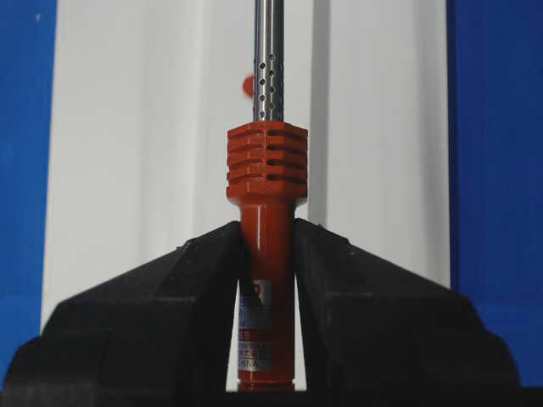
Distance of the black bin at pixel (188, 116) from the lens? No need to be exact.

I can't answer that: there isn't a black bin in the photo.

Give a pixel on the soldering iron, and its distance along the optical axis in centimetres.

(267, 213), 15 cm

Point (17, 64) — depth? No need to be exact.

Depth: 31 cm.

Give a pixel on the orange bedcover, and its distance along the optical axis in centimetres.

I'd need a view that shows the orange bedcover, and this one doesn't.

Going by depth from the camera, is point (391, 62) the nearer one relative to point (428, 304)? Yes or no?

No

